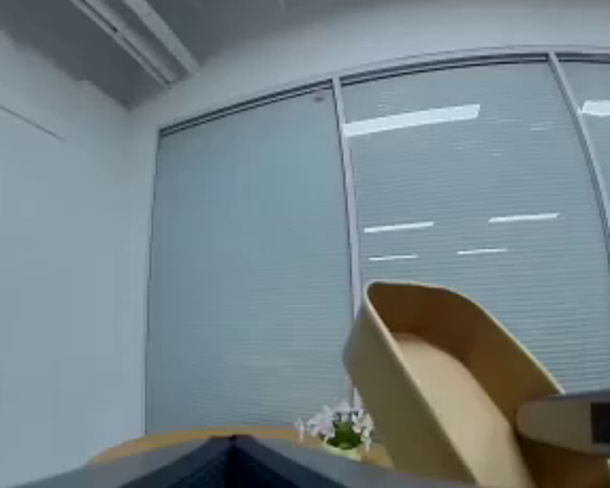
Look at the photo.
The segment joining the surface at (39, 342) and the surface at (384, 96) has a length of 192 cm.
The direct distance between the surface at (156, 286) and the surface at (146, 316) works out to 17 cm.
The distance from the camera to the surface at (384, 96) comes out to 153 cm.
The Euclidean distance from the surface at (131, 408) to the surface at (137, 348) measures 32 cm.
Of the surface at (39, 342) and the surface at (156, 286), the one sitting further away is the surface at (156, 286).
